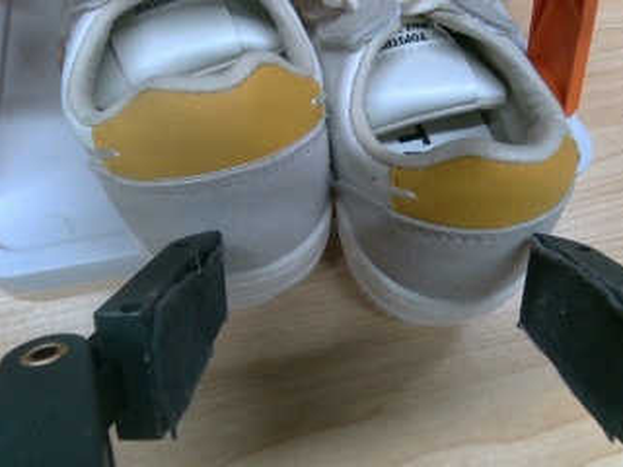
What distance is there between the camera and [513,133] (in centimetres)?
9.5

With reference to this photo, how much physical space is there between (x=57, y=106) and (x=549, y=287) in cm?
18.2

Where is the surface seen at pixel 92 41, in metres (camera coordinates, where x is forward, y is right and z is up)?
(0.086, -0.044, 0.038)

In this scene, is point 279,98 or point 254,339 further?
point 254,339

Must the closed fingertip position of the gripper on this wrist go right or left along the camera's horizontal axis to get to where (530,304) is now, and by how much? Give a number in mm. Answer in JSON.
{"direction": "right", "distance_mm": 32}

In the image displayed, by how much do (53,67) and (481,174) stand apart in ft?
0.59

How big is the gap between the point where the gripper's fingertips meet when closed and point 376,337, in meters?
0.04

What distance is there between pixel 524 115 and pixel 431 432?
9.7cm

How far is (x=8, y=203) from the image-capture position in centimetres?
14.8

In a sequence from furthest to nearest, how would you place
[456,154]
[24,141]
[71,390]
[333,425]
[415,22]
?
[24,141] → [333,425] → [415,22] → [456,154] → [71,390]

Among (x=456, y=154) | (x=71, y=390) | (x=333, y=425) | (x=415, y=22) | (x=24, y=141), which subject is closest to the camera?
(x=71, y=390)

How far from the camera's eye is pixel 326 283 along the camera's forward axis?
0.496 feet

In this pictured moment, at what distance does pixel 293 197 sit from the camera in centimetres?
9.0

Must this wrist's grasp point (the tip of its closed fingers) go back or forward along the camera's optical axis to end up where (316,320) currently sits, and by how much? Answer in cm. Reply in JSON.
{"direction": "forward", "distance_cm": 3.2}

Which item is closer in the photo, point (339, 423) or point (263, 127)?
point (263, 127)

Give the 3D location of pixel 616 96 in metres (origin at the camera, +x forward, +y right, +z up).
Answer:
(0.206, 0.155, 0.070)

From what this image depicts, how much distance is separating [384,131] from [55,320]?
12.0 centimetres

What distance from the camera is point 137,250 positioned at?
0.14 m

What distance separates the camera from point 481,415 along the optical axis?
133 mm

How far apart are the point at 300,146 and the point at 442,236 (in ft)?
0.11

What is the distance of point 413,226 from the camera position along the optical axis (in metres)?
0.09

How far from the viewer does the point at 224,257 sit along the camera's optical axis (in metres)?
0.10

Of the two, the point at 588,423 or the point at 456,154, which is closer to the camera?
the point at 456,154

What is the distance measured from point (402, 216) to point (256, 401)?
81mm

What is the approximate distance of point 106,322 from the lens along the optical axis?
0.06 m

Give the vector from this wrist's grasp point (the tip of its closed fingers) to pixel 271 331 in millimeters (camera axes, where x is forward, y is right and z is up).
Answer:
(29, -29, -25)

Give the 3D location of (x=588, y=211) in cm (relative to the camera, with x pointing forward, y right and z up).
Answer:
(17.2, 11.7, 0.9)
